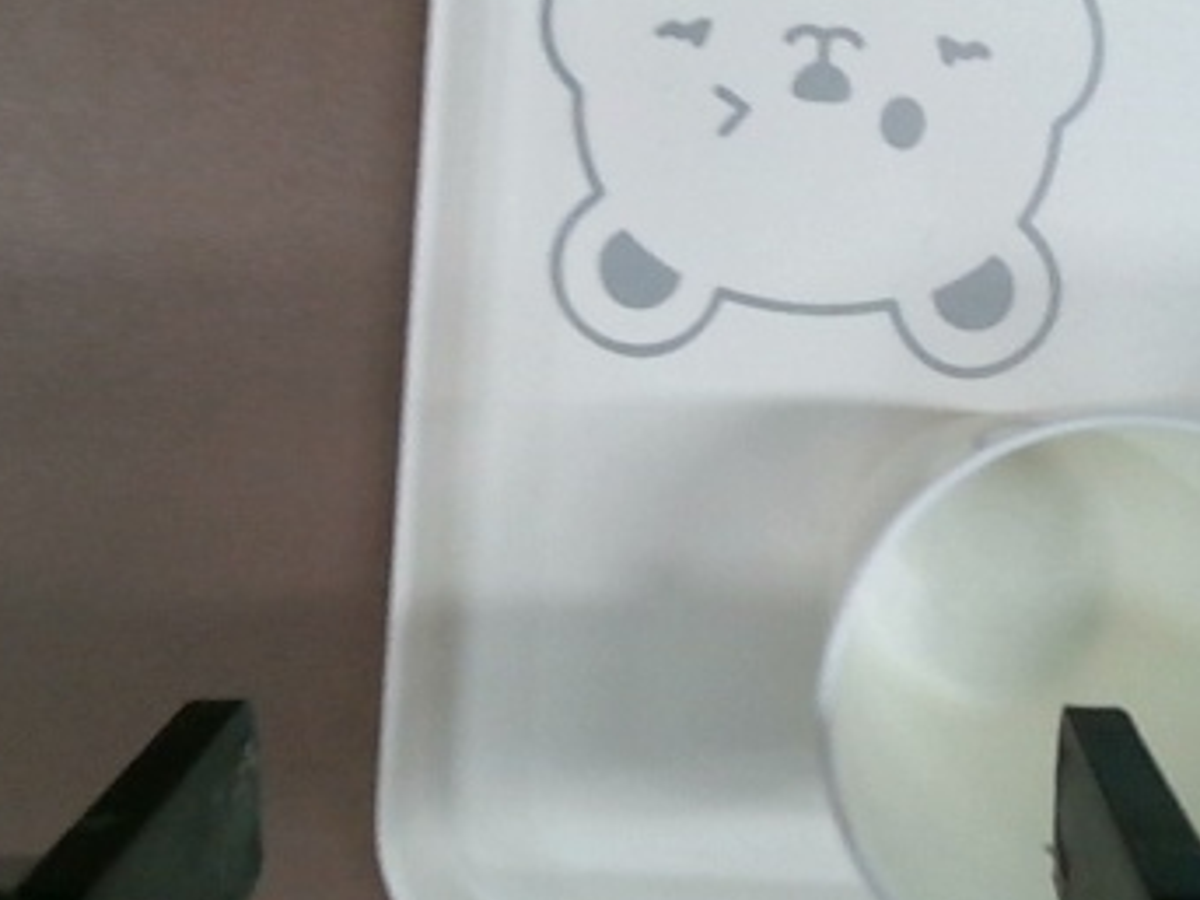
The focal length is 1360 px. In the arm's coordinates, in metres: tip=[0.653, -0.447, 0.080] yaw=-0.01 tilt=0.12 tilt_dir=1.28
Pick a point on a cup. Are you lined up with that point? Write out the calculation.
Cup: pixel (1145, 565)
Spot straight below the gripper: (672, 617)
Gap right in the image ≈ 0.088 m
Gap up in the image ≈ 0.008 m
Image right, in the arm's axes = (cos(yaw), sin(yaw)) = (cos(-0.01), sin(-0.01)) = (1.000, -0.010)
Image up, in the arm's axes = (-sin(yaw), cos(yaw)) = (0.010, 1.000)
Move = gap right × image right + gap up × image up = 0.088 × (1.000, -0.010) + 0.008 × (0.010, 1.000) = (0.088, 0.007) m
New position = tip + move = (0.653, -0.447) + (0.088, 0.007) = (0.741, -0.440) m
Distance to move = √(0.088² + 0.007²) = 0.088 m
Lined up (within 0.02 m)? 0.088 ≥ 0.02, so no
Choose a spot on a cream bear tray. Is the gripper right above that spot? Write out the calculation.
Cream bear tray: pixel (865, 113)
Spot straight below the gripper: (672, 617)
Gap right in the image ≈ 0.037 m
Gap up in the image ≈ 0.091 m
Image right, in the arm's axes = (cos(yaw), sin(yaw)) = (cos(-0.01), sin(-0.01)) = (1.000, -0.010)
Image up, in the arm's axes = (-sin(yaw), cos(yaw)) = (0.010, 1.000)
Move = gap right × image right + gap up × image up = 0.037 × (1.000, -0.010) + 0.091 × (0.010, 1.000) = (0.038, 0.091) m
New position = tip + move = (0.653, -0.447) + (0.038, 0.091) = (0.691, -0.356) m
Distance to move = √(0.038² + 0.091²) = 0.099 m
Lined up (within 0.02 m)? 0.099 ≥ 0.02, so no
